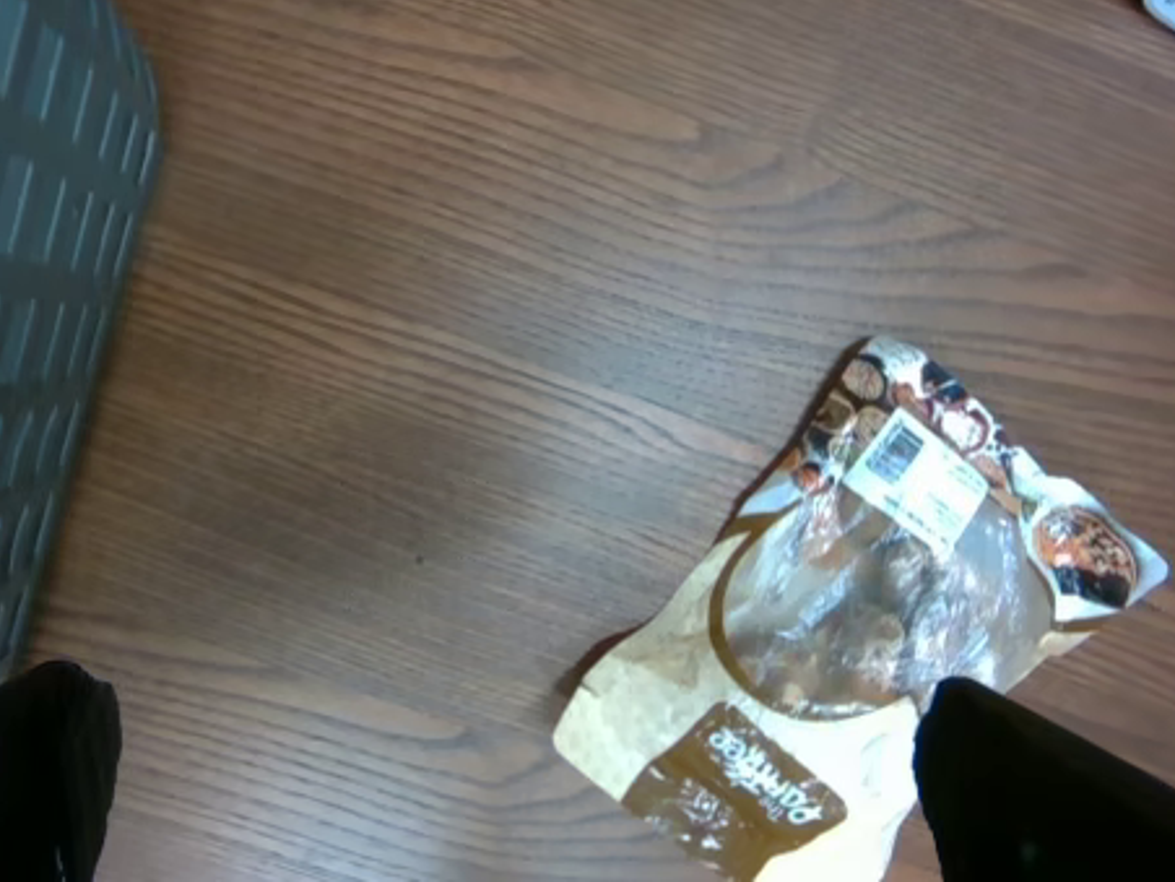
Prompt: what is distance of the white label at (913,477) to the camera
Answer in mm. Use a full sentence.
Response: In camera coordinates, the white label at (913,477) has a depth of 348 mm.

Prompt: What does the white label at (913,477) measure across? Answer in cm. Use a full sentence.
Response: A gripper closing on the white label at (913,477) needs an opening of about 5.0 cm.

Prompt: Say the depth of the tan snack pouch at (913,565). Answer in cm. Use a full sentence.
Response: The range from the camera to the tan snack pouch at (913,565) is 34.5 cm.

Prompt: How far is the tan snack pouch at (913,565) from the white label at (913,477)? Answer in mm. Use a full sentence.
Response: Measured point to point, the tan snack pouch at (913,565) and the white label at (913,477) are 36 mm apart.

